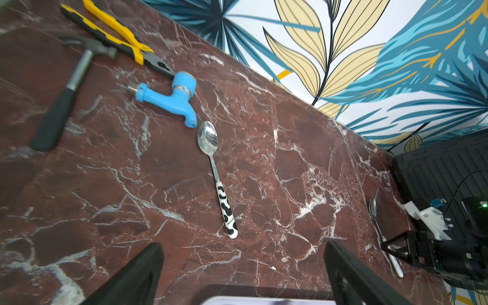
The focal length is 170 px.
1. Estimate how far from the lens the black-and-white handle is.
about 26.4cm
2. Estimate how far from the lens the hammer is.
about 22.1cm
3. Is the hammer located on the left relative to the gripper in this image? (yes/no)
yes
4. L/R offset to the black-and-white handle from the tips?
left by 2.6cm
